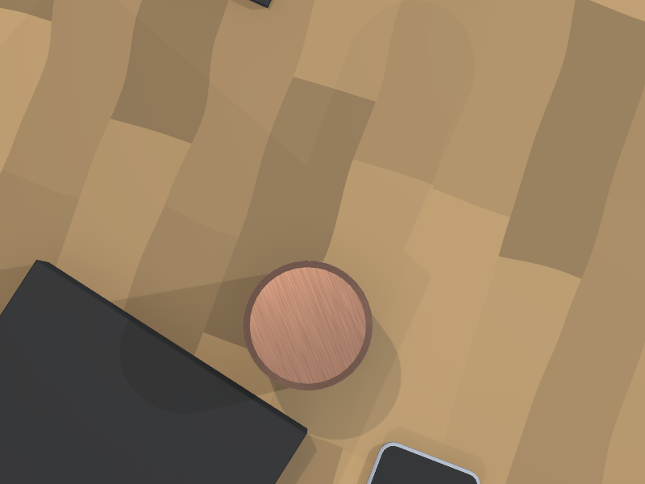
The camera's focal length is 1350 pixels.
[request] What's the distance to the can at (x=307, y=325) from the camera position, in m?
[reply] 0.770
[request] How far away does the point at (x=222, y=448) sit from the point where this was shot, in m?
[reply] 0.835
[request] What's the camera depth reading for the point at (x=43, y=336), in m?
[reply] 0.839
